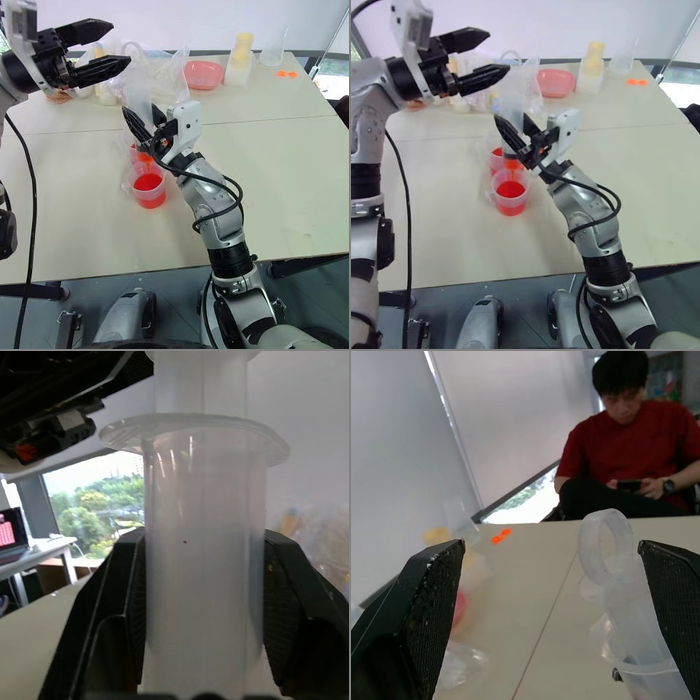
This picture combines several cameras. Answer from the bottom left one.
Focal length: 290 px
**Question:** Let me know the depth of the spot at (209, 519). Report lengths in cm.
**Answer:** 7.6 centimeters

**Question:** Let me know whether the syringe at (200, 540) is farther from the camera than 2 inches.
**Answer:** Yes

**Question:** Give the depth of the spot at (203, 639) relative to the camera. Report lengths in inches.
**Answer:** 3.1 inches

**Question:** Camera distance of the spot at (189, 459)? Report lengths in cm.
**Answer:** 7.6 centimeters

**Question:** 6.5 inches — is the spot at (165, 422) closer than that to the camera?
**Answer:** Yes

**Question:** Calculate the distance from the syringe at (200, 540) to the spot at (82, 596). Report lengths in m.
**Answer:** 0.033 meters

